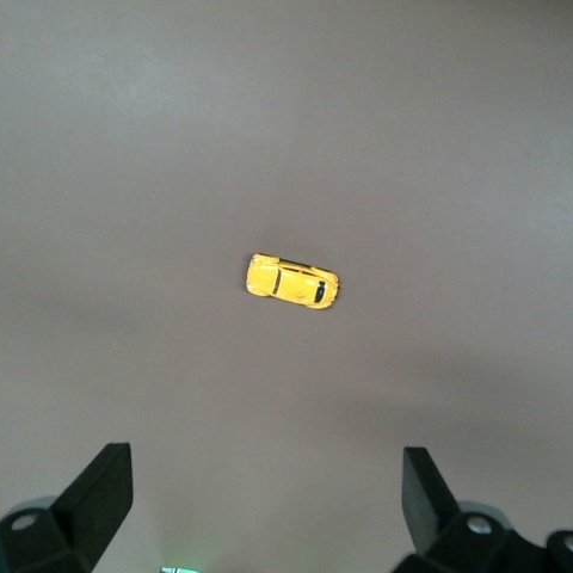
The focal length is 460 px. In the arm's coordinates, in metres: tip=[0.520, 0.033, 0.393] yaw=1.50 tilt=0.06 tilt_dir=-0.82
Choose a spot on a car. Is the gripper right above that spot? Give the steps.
Car: at (294, 282)
Spot straight below the gripper: (302, 290)
Error right in the picture: about -0.009 m
Error up in the picture: about 0.008 m
Picture right, in the arm's axes = (cos(yaw), sin(yaw)) = (cos(1.50), sin(1.50)) = (0.071, 0.997)
Picture up, in the arm's axes = (-sin(yaw), cos(yaw)) = (-0.997, 0.071)
Move = error right * picture right + error up * picture up = -0.009 * (0.071, 0.997) + 0.008 * (-0.997, 0.071) = (-0.009, -0.008) m
Goal = tip + move = (0.520, 0.033) + (-0.009, -0.008) = (0.511, 0.025) m
Distance to move = sqrt((-0.009)^2 + (-0.008)^2) = 0.012 m
Lined up (within 0.02 m)? 0.012 < 0.02, so yes
